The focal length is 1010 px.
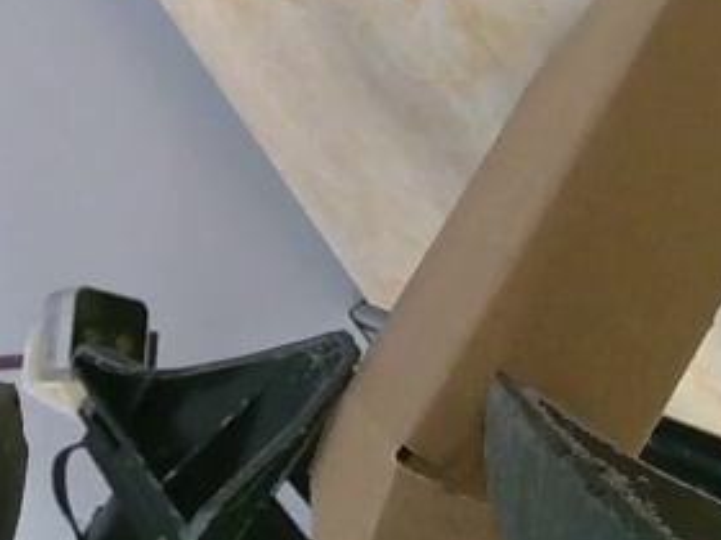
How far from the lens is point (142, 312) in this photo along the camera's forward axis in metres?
0.437

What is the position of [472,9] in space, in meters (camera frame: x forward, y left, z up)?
(0.382, -0.041, 0.098)

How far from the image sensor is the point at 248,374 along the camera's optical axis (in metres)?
0.341

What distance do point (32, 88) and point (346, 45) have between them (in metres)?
0.314

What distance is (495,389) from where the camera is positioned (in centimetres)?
14.5

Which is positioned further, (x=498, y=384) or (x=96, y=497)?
(x=96, y=497)

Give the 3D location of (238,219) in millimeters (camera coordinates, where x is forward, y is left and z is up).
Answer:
(786, 96, 39)

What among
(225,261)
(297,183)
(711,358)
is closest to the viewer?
(711,358)

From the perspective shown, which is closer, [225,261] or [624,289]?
[624,289]

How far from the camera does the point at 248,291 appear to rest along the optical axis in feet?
2.624

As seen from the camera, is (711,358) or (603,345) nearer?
(603,345)

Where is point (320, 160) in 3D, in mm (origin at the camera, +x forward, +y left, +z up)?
(645, 26, 70)

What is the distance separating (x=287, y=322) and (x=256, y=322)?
27 millimetres

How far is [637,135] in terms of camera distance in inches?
5.93

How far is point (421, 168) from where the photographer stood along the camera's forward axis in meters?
0.524

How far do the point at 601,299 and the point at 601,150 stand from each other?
0.071 ft

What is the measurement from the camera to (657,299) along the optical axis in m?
0.153

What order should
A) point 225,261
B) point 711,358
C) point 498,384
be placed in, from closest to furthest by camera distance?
point 498,384 < point 711,358 < point 225,261

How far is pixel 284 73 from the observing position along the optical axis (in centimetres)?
59.0

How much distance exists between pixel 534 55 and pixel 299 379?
146mm

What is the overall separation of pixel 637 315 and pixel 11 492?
9.3cm

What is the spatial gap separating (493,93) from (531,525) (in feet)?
1.009

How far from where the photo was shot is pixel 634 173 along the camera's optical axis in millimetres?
151
